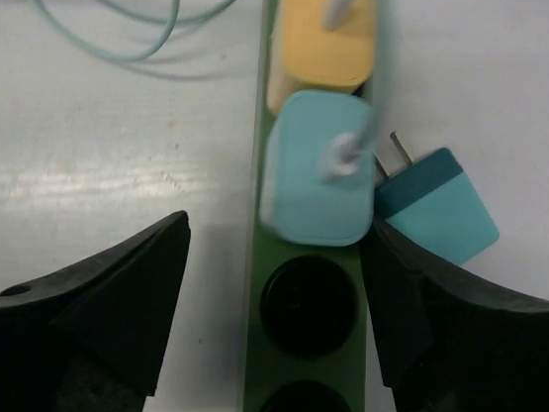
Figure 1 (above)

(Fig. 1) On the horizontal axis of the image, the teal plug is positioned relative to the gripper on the right.
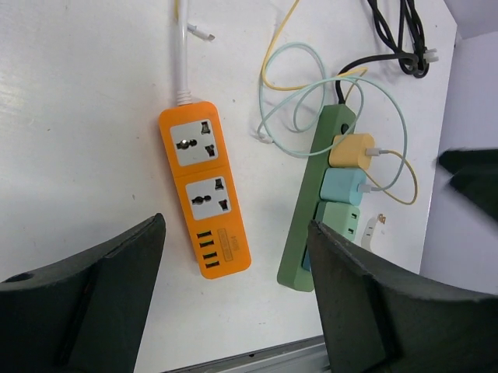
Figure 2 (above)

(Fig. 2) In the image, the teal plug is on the right.
